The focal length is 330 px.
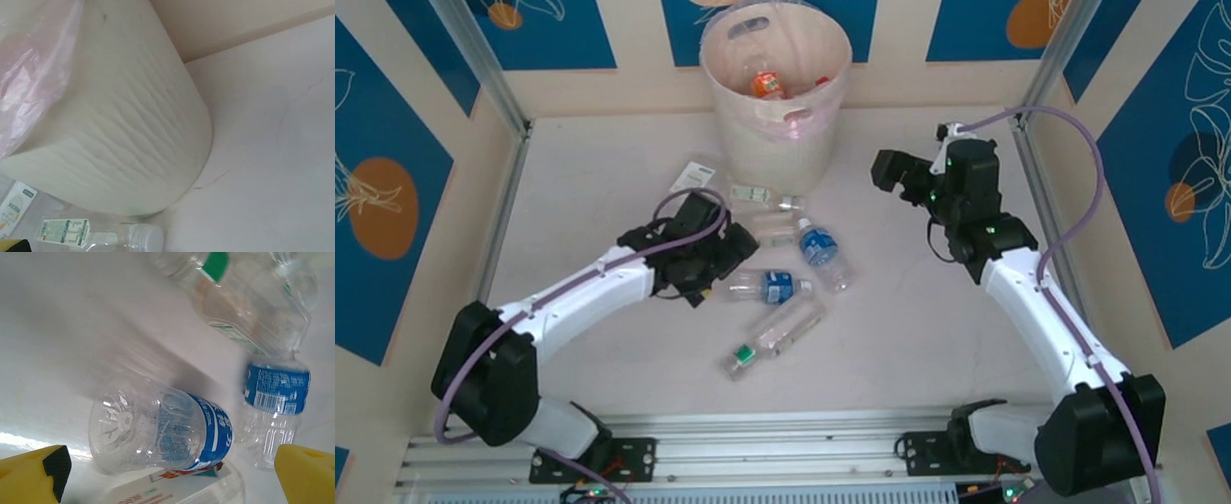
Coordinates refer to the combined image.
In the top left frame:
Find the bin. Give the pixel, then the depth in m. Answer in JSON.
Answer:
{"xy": [108, 105], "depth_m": 0.271}

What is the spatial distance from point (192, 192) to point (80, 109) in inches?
7.94

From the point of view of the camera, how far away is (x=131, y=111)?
29.4cm

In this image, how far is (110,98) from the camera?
0.272 meters

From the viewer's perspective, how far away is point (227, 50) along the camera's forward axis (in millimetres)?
513

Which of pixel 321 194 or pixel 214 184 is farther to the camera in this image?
pixel 214 184

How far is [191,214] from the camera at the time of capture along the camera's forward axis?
1.275 ft

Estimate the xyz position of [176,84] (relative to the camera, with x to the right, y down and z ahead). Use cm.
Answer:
(1.0, -4.3, 35.1)

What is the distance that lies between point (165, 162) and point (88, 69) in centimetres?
14.7

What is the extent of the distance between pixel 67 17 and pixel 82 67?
0.113 feet

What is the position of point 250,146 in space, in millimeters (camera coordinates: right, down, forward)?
(101, 25, 400)

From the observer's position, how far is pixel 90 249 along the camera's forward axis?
0.369 metres

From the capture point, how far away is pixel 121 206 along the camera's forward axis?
378 millimetres

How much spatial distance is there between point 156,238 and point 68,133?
0.168 meters

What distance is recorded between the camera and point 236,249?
13.36 inches

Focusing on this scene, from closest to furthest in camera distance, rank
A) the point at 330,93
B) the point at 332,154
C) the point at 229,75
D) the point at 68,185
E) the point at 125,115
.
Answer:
the point at 125,115, the point at 68,185, the point at 332,154, the point at 330,93, the point at 229,75

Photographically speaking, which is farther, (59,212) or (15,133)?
(59,212)

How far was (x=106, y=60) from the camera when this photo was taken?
257mm
